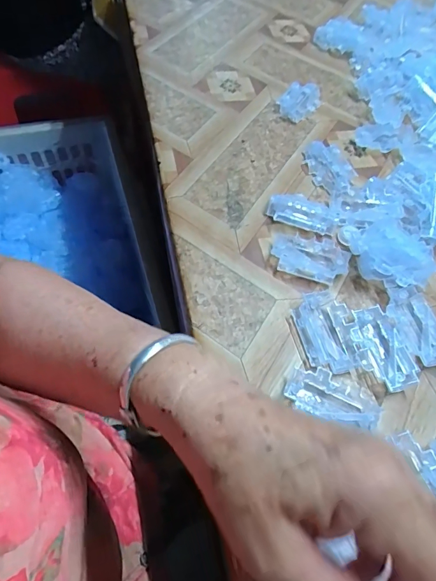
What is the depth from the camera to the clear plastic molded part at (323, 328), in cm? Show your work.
Opposite edges: (312, 293), (342, 374)
Actual size across the view ≈ 7.0 cm
Size in pixels = sqrt((342 - 312)^2 + (374 - 293)^2) = 86 px
Focal length ≈ 390 px
Depth = focal length * actual size / size in pixels = 390 * 7.0 / 86 = 31.7 cm
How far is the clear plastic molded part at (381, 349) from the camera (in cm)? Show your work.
Opposite edges: (354, 310), (403, 390)
Actual size across the view ≈ 7.5 cm
Size in pixels = sqrt((403 - 354)^2 + (390 - 310)^2) = 94 px
Depth = focal length * actual size / size in pixels = 390 * 7.5 / 94 = 31.1 cm
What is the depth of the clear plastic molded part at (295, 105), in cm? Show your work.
Opposite edges: (276, 102), (320, 102)
Actual size across the view ≈ 5.5 cm
Size in pixels = 320 - 276 = 44 px
Depth = focal length * actual size / size in pixels = 390 * 5.5 / 44 = 48.8 cm
